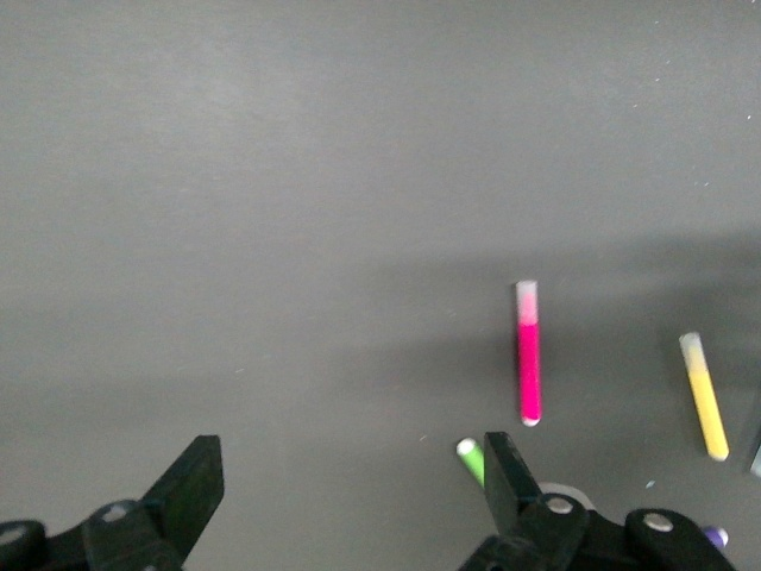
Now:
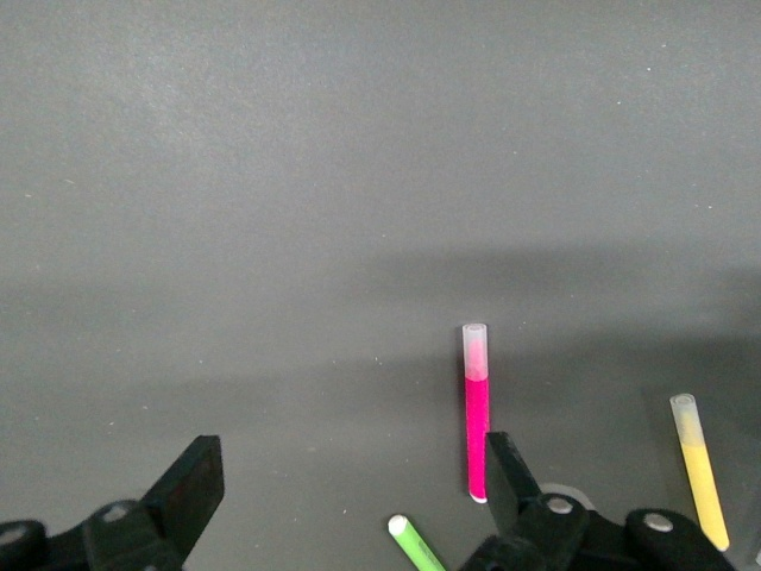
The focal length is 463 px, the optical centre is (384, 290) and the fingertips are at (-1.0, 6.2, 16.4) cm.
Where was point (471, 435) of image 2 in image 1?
[524, 370]
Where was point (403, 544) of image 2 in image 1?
[469, 464]
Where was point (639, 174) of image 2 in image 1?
[651, 160]
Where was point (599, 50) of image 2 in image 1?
[618, 67]
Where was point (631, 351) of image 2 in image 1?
[649, 298]
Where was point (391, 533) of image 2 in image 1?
[460, 456]
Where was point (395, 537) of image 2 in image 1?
[463, 459]
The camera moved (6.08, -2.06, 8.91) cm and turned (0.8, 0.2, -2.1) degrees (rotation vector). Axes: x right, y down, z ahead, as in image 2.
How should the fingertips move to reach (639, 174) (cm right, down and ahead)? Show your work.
Same point in image 1: (651, 160)
Lens distortion: small, but there's too little parallax to triangulate reliably
Depth by eye: about 28.7 cm
Right of the camera: about 16.0 cm
Down from the camera: about -7.3 cm
Offset = (right, down, depth) - fingertips = (16.0, -7.3, 28.7) - (-1.0, 6.2, 16.4) = (17.0, -13.5, 12.3) cm
If I closed now, would that point be between the fingertips? no
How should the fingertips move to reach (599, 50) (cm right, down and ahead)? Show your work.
Same point in image 1: (618, 67)
Lens distortion: small
Corrected for the turn = (618, 67) rotated by (-0.8, -0.2, 2.1) degrees = (622, 84)
Disparity in y = 84 - 50 = 34 px
Pixels from centre = 84 - 290 = -206 px
Depth = (focal length * move down - pixels from centre * move ahead) / disparity = (463 * (-2.06) - (-206) * 8.91) / 34 = (-953.78 - (-1835.46)) / 34 = 881.68 / 34 = 25.9 cm
Right of the camera: about 12.2 cm
Down from the camera: about -13.6 cm
Offset = (right, down, depth) - fingertips = (12.2, -13.6, 25.9) - (-1.0, 6.2, 16.4) = (13.2, -19.8, 9.5) cm
If I closed now, would that point be between the fingertips? no
